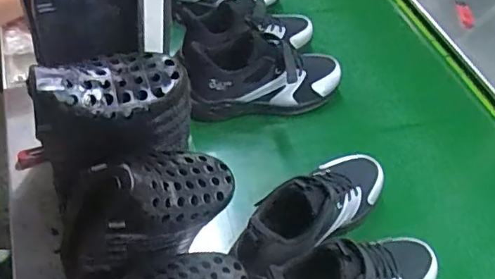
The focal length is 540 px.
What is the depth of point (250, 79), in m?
0.820
